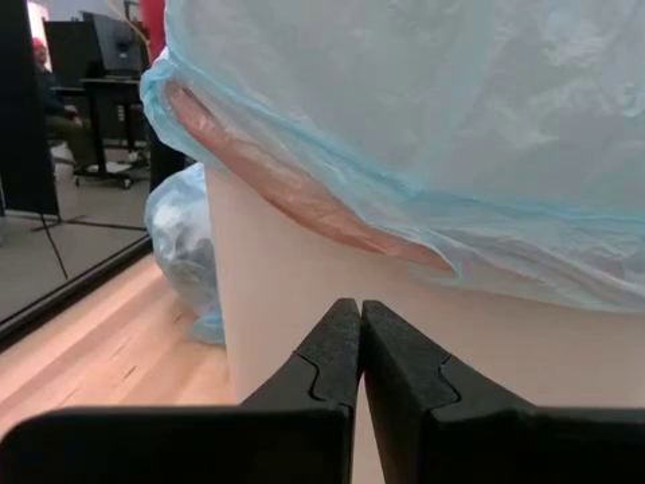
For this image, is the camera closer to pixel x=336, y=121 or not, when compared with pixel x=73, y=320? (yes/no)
Yes.
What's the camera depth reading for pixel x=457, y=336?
Pixel x=457, y=336 lies at roughly 6.2 inches from the camera.
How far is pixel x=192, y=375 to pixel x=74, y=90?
The Euclidean distance from pixel x=192, y=375 to pixel x=74, y=90 measures 135.9 inches.
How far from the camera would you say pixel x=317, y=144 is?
Pixel x=317, y=144 sits 5.4 inches from the camera.
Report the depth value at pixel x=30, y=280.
The distance from the camera to pixel x=30, y=280 is 92.4 inches.
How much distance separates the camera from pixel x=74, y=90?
The z-distance from the camera to pixel x=74, y=90 is 123.3 inches.
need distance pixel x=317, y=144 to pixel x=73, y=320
Between pixel x=317, y=144 and pixel x=73, y=320, the distance is 16.1 inches.
